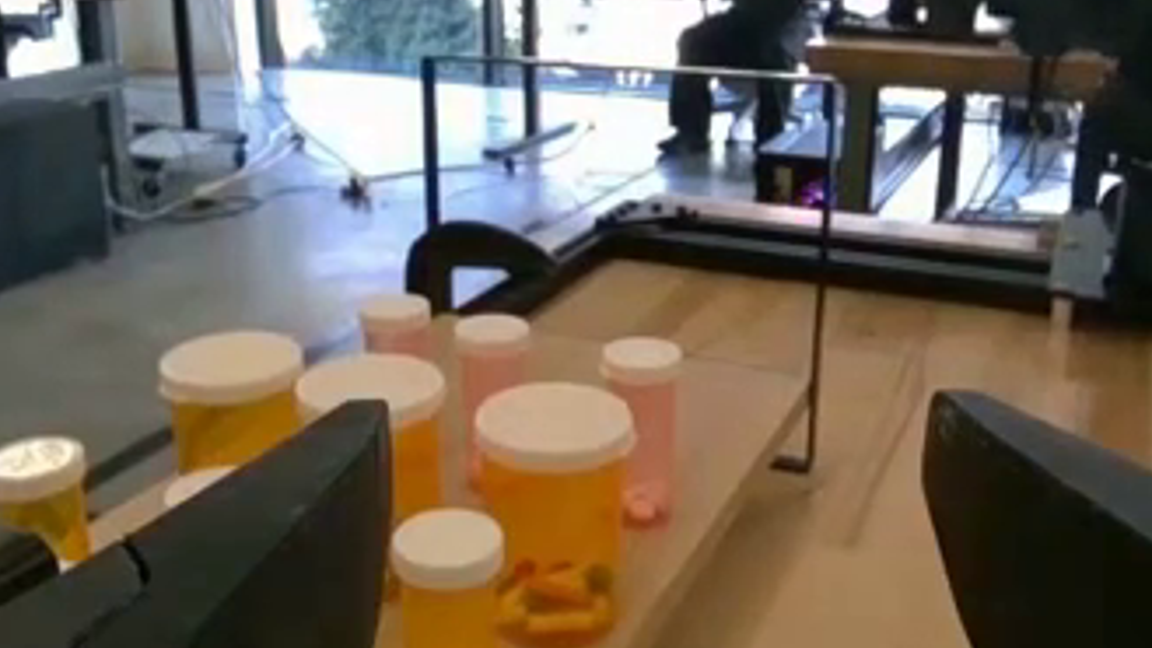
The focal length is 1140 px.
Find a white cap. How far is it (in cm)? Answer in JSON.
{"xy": [554, 429], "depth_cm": 32.5}
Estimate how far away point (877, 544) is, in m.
0.470
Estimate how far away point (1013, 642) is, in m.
0.089
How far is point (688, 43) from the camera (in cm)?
372.8
